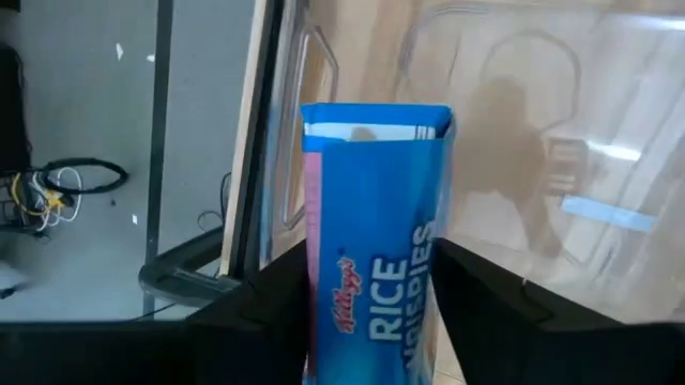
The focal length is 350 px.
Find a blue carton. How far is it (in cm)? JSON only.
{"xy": [375, 229], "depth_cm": 7.0}
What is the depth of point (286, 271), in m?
0.08
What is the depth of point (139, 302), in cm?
166.8
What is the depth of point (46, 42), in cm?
149.1
